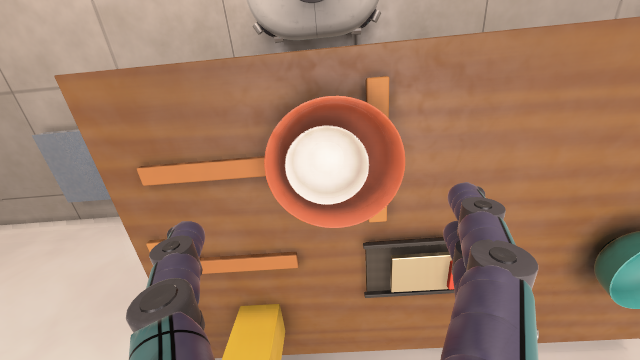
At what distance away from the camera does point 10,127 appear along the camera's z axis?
1.183m

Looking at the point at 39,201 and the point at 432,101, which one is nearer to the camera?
the point at 432,101

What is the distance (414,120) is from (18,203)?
1988 mm

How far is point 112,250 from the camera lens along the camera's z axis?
1086 millimetres

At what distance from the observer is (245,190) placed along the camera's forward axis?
1.338 ft

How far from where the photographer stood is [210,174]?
0.384 m

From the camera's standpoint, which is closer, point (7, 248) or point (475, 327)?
point (475, 327)

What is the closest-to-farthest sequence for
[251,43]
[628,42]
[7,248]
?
[628,42] → [251,43] → [7,248]

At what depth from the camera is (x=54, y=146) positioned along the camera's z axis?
1154 millimetres

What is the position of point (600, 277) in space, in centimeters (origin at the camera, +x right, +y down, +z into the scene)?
(46.0, 16.0, 42.0)

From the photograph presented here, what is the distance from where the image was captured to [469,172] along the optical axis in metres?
0.391

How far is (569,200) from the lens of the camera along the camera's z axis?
16.09 inches

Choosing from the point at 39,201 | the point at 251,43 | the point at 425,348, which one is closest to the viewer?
the point at 425,348

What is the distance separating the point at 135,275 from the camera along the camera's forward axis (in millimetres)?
930

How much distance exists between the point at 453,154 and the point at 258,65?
304 millimetres

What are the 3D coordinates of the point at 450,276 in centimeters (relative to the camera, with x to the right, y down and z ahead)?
(21.7, 16.1, 42.6)

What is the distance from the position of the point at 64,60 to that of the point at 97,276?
2.942 feet

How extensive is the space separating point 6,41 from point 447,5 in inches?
69.50

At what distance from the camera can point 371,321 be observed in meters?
0.524

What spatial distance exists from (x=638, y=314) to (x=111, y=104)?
100.6 cm

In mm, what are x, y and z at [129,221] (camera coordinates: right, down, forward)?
(-322, 70, 433)

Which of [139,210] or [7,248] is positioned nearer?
[139,210]

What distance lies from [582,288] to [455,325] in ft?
2.198
